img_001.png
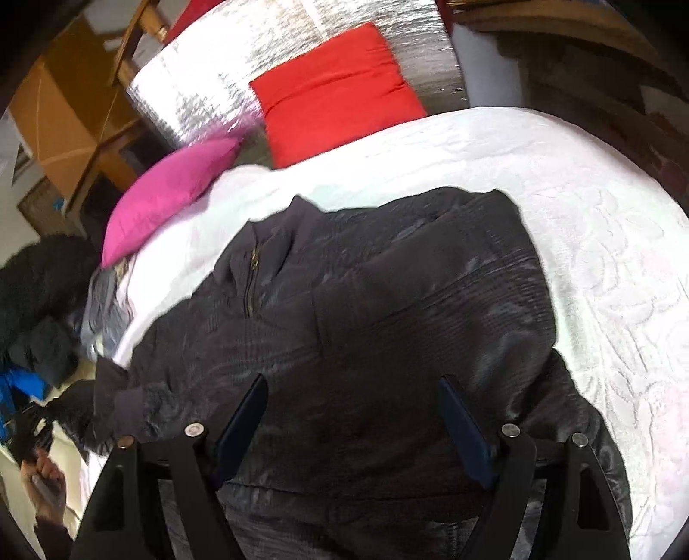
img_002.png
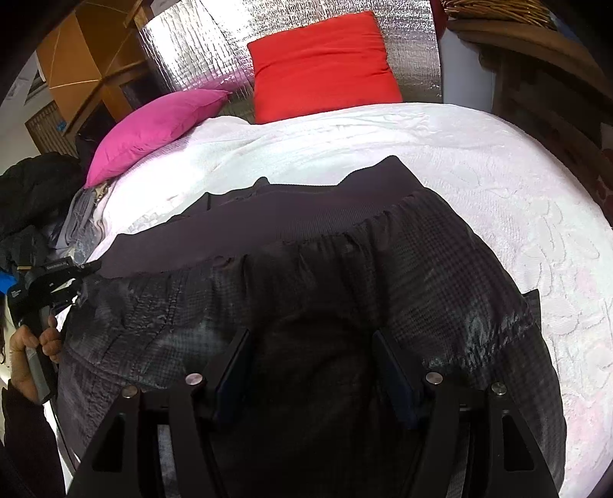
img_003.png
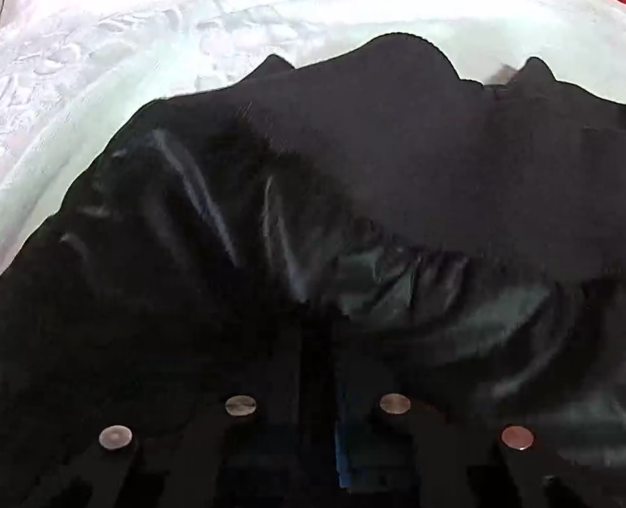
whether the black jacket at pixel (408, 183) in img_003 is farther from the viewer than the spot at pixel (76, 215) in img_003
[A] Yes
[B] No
[A] Yes
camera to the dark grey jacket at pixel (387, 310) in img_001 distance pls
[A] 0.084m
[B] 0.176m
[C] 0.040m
[B] 0.176m
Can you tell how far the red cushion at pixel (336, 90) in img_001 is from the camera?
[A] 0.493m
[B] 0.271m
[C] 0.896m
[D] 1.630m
[A] 0.493m
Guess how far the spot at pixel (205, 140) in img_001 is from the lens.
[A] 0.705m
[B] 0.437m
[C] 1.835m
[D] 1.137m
[A] 0.705m
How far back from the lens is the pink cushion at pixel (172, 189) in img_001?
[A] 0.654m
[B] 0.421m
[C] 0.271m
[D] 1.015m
[B] 0.421m
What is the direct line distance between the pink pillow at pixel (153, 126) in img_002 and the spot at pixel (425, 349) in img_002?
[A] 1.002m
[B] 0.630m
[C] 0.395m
[B] 0.630m
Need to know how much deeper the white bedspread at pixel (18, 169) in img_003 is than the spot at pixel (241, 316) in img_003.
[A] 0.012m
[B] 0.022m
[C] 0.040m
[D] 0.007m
[C] 0.040m
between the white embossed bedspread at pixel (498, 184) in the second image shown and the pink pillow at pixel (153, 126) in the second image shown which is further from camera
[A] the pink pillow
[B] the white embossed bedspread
[A] the pink pillow
